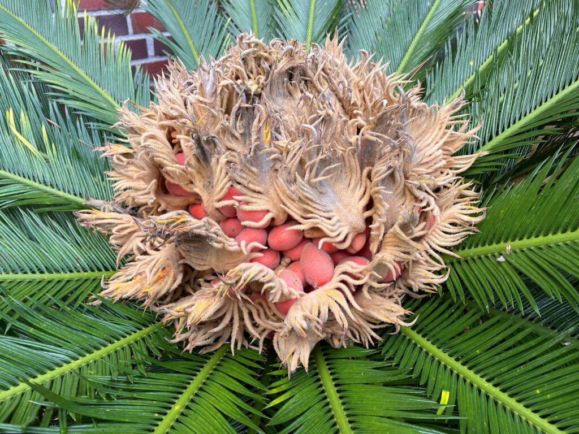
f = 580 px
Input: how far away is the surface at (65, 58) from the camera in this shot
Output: roughly 69.9cm
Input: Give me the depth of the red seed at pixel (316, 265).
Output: roughly 48.9cm
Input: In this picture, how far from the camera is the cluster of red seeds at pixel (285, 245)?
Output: roughly 49.5cm
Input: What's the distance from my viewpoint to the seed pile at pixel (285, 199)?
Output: roughly 48.1cm
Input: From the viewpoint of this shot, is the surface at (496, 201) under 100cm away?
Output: yes
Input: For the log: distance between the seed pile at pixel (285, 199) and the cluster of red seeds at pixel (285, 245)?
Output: roughly 4.1cm
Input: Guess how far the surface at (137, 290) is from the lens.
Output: roughly 52.5cm
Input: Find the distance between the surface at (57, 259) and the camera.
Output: roughly 59.4cm
